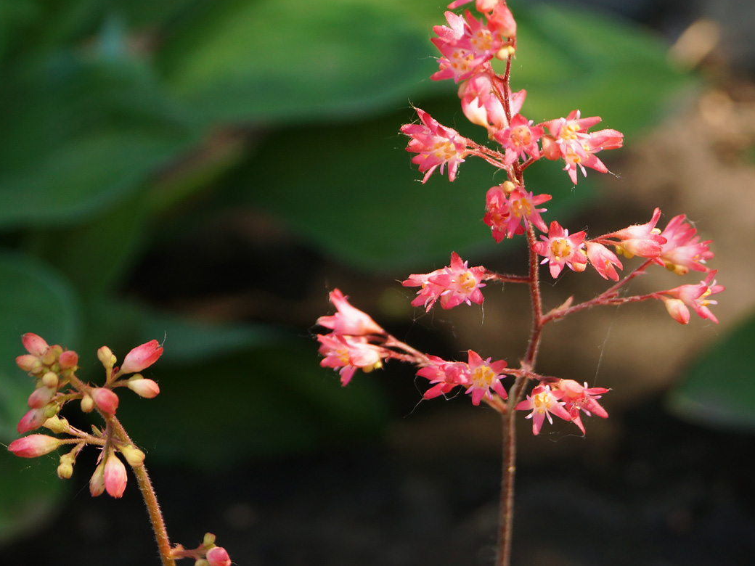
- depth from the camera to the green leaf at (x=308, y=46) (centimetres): 45.0
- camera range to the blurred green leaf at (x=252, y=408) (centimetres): 45.7
